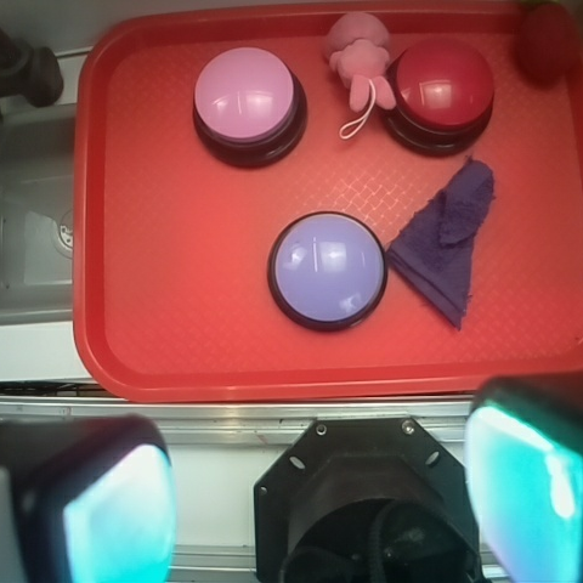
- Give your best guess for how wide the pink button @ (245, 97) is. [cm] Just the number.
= 7.2
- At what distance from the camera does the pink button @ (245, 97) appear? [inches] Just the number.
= 10.8
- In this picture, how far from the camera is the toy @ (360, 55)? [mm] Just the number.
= 276
